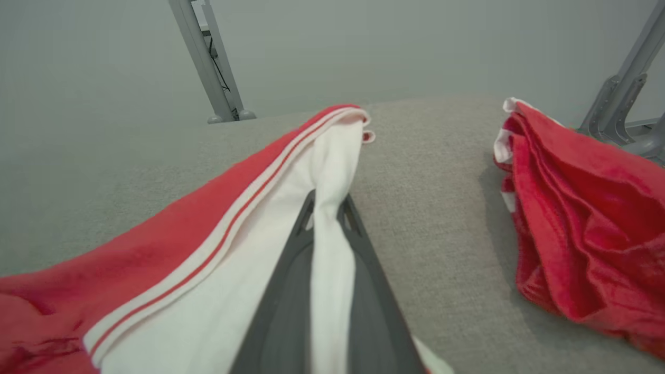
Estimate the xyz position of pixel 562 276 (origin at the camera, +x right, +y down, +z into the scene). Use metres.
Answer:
(0.106, 0.041, 0.117)

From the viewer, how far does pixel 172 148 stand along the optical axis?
0.957ft

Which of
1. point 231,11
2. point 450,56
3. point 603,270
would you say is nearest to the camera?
point 603,270

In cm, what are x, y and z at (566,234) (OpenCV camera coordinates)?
(11.3, 2.3, 12.2)

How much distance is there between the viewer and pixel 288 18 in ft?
1.699

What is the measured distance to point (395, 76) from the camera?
609mm

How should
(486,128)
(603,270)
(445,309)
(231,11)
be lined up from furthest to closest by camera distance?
(231,11) > (486,128) > (445,309) > (603,270)

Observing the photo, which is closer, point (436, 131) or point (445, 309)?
point (445, 309)

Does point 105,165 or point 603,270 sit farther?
point 105,165

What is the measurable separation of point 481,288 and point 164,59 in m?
0.675

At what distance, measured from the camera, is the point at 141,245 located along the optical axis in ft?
0.471

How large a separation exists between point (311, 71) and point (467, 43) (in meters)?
0.354

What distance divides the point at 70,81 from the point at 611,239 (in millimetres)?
855

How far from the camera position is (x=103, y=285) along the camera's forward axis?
0.137m

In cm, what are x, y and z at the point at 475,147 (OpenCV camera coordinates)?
(13.6, -3.8, 24.5)

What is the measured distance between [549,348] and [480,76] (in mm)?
656

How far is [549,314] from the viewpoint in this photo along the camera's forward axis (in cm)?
13.4

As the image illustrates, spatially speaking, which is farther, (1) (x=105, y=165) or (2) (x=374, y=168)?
(1) (x=105, y=165)

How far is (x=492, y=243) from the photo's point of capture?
0.167 meters

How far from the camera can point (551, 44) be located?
22.67 inches

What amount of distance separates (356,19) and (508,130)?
0.470 m

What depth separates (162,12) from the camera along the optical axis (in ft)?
1.583

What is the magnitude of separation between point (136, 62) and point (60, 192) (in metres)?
0.414
